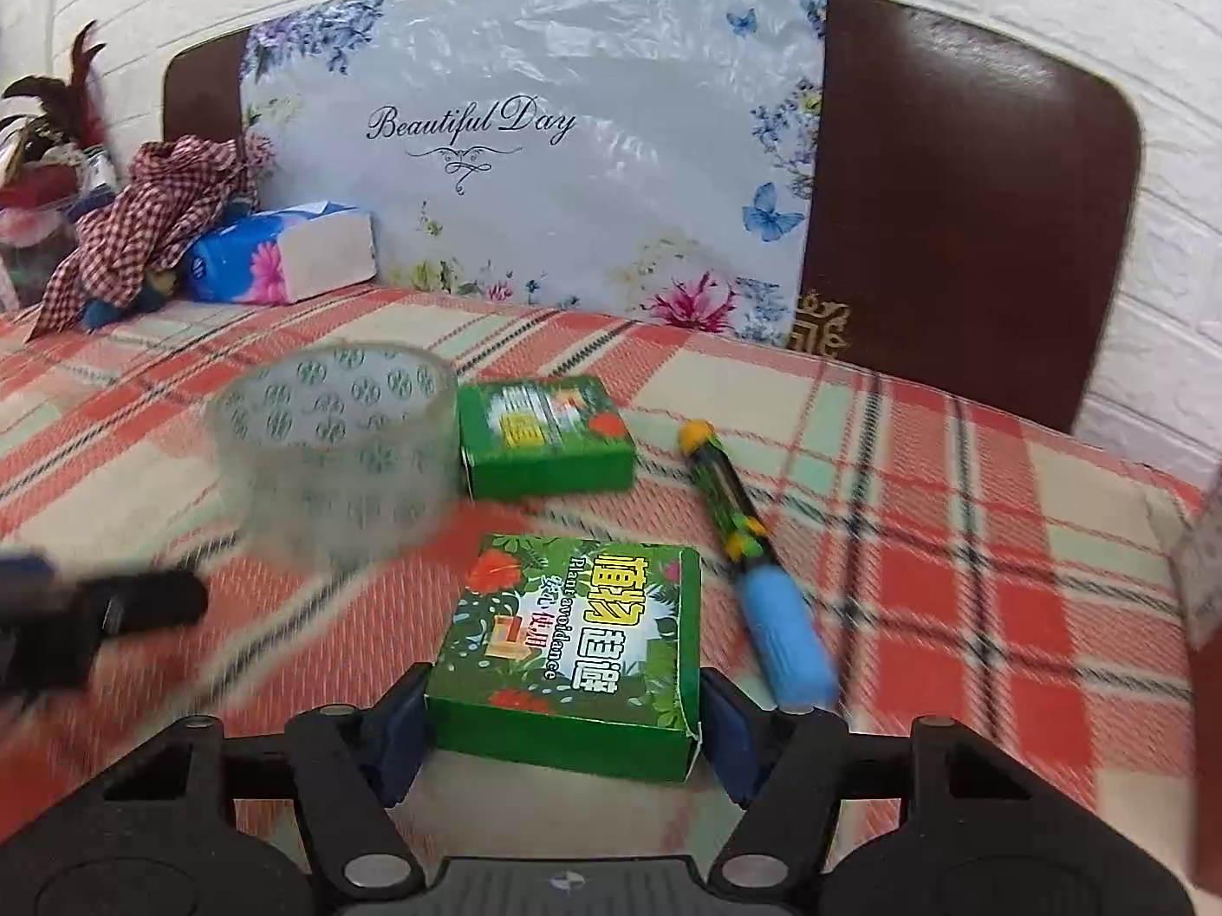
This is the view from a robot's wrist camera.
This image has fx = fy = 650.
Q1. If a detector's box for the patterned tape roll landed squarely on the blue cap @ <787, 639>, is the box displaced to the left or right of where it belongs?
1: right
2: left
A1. 1

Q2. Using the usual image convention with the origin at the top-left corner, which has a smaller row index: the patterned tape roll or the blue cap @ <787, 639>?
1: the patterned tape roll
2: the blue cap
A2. 1

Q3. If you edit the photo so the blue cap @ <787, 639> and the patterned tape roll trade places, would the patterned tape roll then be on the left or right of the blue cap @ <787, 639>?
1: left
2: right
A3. 2

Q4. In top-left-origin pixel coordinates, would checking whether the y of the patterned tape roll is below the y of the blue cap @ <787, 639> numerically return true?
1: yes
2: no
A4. 1

